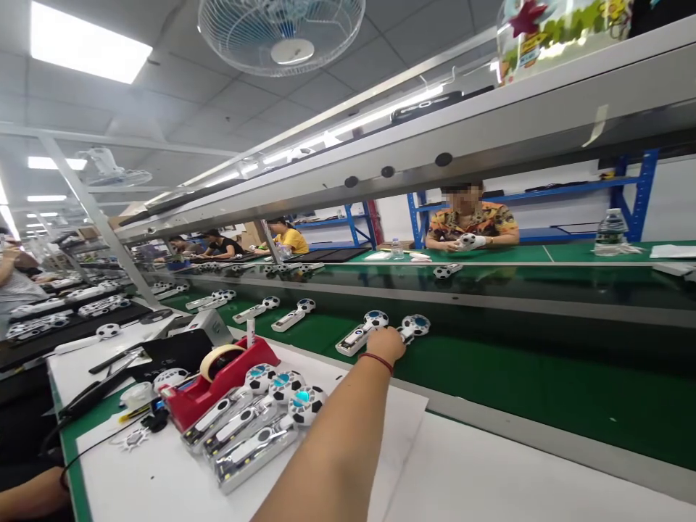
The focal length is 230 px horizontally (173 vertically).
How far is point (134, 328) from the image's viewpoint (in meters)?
0.902

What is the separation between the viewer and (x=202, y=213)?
54.1 cm

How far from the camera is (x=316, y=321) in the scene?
740mm

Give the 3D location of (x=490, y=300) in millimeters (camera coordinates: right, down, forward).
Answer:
(425, 158, 693)

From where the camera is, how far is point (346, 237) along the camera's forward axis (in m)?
5.258

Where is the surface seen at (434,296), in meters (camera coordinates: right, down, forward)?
(0.284, 0.155, 0.757)

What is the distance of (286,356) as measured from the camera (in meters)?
0.554

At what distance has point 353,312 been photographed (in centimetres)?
78.3

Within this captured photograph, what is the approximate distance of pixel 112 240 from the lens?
42.33 inches

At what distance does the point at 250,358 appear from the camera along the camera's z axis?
46.6 cm

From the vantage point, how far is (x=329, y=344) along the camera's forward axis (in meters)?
0.584

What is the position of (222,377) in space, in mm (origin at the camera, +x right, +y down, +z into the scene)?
(-237, 292, 421)

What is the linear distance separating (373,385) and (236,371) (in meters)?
0.297
